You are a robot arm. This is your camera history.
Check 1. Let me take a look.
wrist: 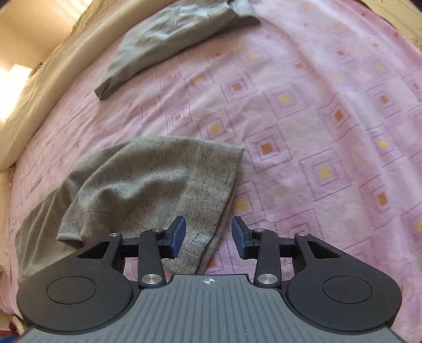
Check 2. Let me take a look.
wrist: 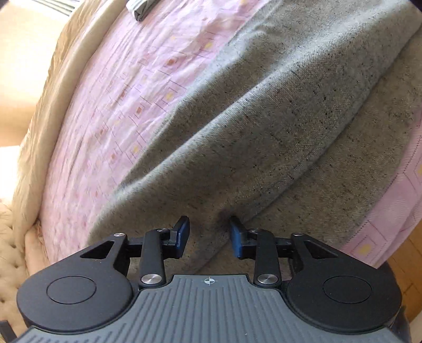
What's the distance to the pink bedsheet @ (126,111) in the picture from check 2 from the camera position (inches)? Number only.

11.4

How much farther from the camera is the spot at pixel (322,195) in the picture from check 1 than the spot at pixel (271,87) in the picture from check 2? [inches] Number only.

1.0

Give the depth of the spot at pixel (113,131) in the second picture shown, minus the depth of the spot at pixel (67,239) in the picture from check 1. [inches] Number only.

4.4

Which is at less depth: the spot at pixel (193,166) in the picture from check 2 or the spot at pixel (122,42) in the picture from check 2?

spot at pixel (193,166) in the picture from check 2

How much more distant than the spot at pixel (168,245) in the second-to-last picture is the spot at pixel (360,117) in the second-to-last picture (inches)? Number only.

1.8

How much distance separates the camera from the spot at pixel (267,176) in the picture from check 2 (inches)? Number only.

4.8

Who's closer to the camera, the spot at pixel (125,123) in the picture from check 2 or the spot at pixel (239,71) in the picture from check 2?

spot at pixel (239,71) in the picture from check 2

